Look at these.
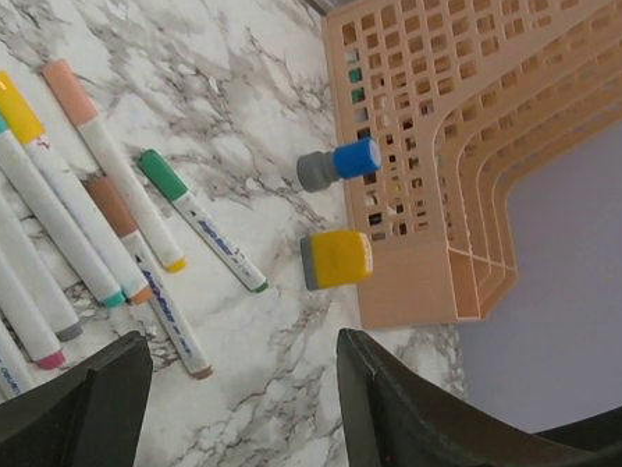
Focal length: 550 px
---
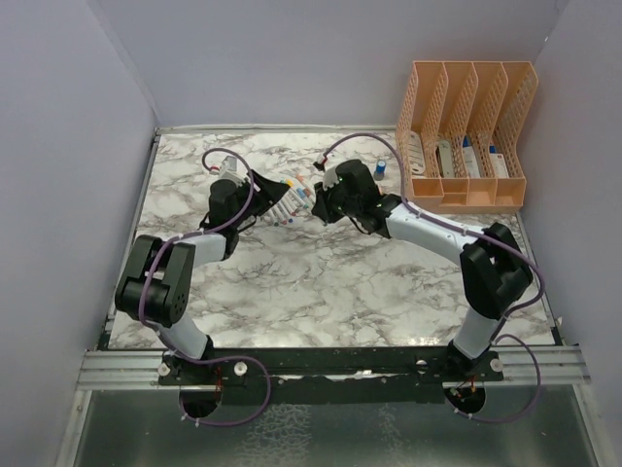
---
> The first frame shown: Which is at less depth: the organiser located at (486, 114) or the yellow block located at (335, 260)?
I'd say the yellow block.
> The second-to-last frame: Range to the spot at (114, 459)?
Depth: 108mm.
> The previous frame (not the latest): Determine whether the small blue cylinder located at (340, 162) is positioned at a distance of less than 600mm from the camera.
yes
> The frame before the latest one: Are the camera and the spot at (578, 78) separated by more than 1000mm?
no
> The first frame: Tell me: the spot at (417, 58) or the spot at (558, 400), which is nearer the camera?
The spot at (417, 58), I think.
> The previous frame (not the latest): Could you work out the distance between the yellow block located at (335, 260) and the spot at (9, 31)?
Estimated: 264mm.
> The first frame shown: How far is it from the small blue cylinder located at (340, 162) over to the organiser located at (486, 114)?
It comes to 200mm.
